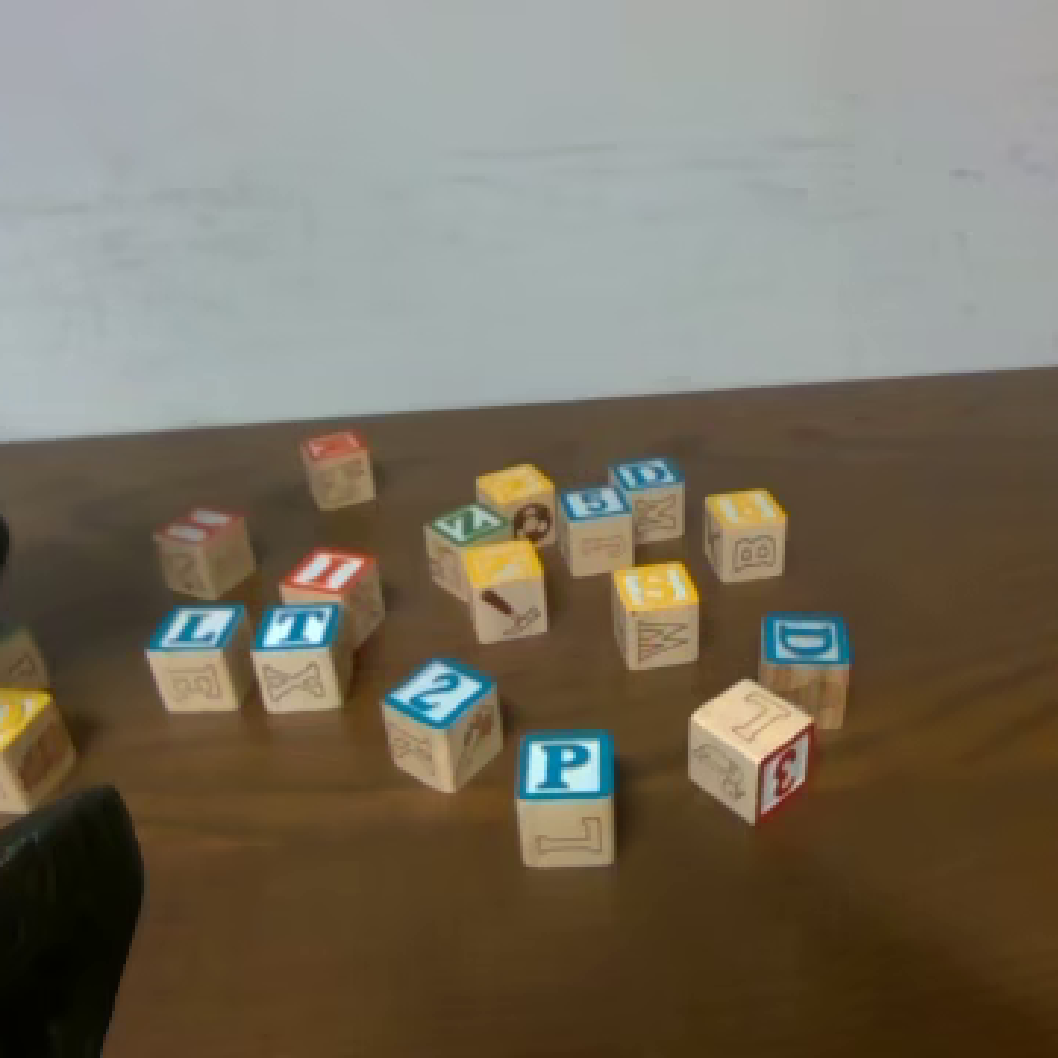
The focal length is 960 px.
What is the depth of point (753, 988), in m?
0.26
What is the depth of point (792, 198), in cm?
57.7
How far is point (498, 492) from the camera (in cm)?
45.5
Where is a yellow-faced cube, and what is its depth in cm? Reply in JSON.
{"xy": [4, 753], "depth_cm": 31.3}
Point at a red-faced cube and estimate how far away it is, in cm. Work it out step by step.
Position in the image: (336, 577)
Endpoints: (305, 561), (380, 618)
Span in pixels = √((380 − 305)² + (618 − 561)²) = 94 px
Real span ≈ 4.0 cm
Distance = focal length × real span ÷ span in pixels = 960 × 4.0 ÷ 94 = 40.9 cm
